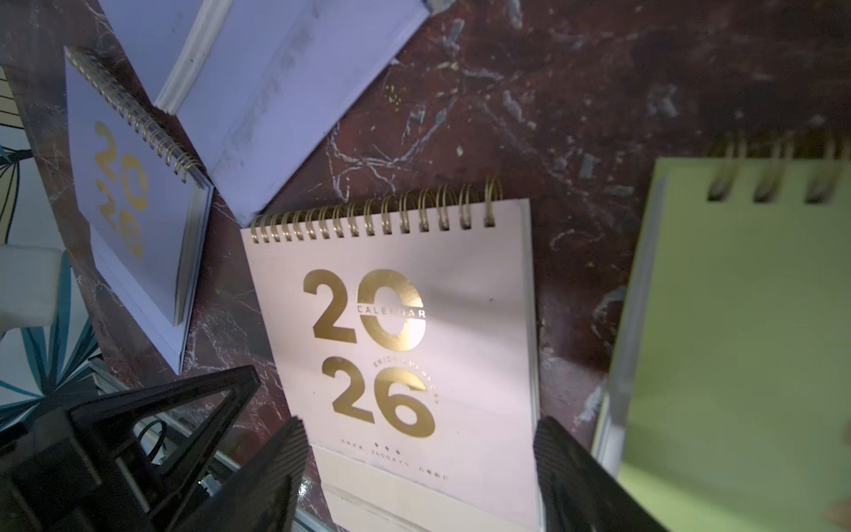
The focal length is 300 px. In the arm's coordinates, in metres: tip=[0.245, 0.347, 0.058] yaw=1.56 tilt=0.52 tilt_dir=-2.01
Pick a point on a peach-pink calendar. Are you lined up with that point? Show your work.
Peach-pink calendar: pixel (460, 322)
Going straight down, the gripper lands at: (459, 371)
Error right in the picture: about 0.000 m
Error up in the picture: about 0.021 m
Picture right, in the arm's axes = (cos(yaw), sin(yaw)) = (cos(1.56), sin(1.56)) = (0.011, 1.000)
Picture up, in the arm's axes = (-sin(yaw), cos(yaw)) = (-1.000, 0.011)
Move = error right * picture right + error up * picture up = 0.000 * (0.011, 1.000) + 0.021 * (-1.000, 0.011) = (-0.021, 0.000) m
Goal = tip + move = (0.245, 0.347) + (-0.021, 0.000) = (0.224, 0.347) m
Length of the move = sqrt((-0.021)^2 + 0.000^2) = 0.021 m
Lined up (within 0.02 m)? 0.021 >= 0.02, so no
